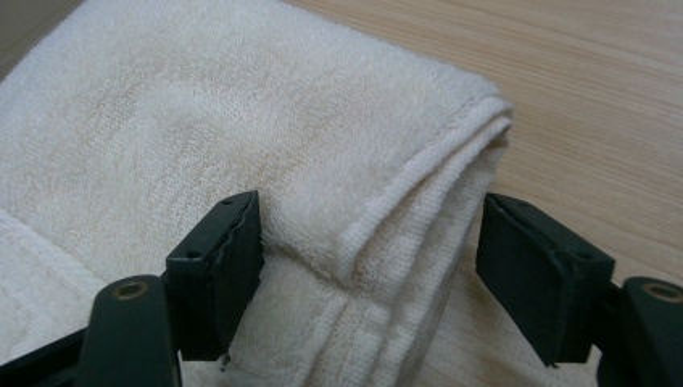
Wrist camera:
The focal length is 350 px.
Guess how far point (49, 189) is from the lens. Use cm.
9.8
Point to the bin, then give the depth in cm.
bin not visible
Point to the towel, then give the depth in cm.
(200, 121), 9.5 cm
